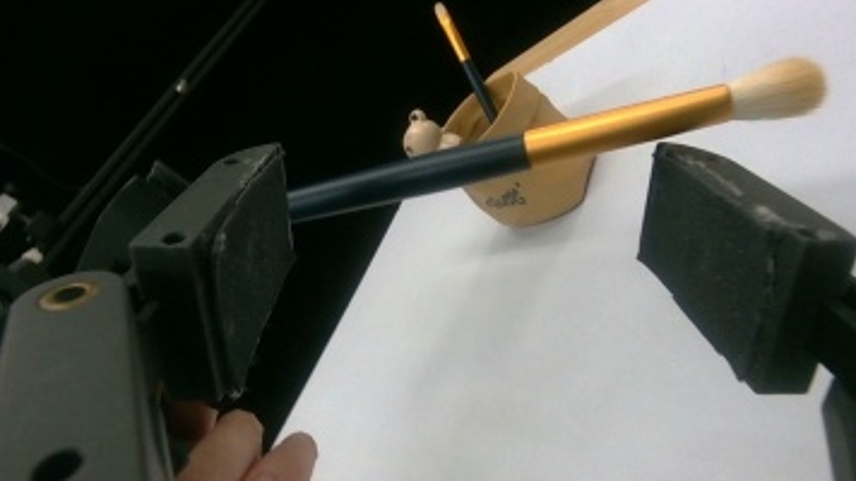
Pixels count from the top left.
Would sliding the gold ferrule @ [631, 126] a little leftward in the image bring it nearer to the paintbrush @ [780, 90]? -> No.
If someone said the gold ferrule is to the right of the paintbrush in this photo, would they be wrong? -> Yes.
